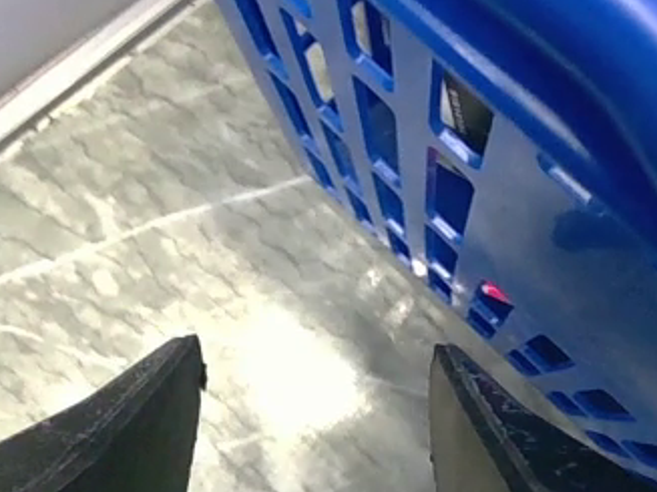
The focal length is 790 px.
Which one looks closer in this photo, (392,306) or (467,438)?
(467,438)

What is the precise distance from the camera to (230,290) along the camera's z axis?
9.82 inches

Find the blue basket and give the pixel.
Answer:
[509, 21]

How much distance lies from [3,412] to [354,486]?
0.110 meters

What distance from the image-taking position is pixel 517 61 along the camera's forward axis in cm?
7.2

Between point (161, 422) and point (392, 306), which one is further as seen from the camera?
point (392, 306)

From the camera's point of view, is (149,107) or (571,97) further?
(149,107)

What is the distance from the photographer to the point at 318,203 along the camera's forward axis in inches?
10.09

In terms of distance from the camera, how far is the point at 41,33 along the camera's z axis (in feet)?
0.896

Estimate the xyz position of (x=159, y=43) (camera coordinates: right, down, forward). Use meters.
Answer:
(-0.058, -0.069, 0.272)

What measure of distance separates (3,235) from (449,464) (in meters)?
0.188

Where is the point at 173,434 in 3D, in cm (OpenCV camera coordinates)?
(-2.5, 3.1, 12.7)

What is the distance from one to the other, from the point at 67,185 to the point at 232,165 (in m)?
0.054

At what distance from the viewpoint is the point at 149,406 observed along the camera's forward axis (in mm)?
112

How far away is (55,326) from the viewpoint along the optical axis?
0.248 metres

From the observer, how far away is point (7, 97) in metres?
0.271

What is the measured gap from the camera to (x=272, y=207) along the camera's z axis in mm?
256

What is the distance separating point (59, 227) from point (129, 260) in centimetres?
2.6
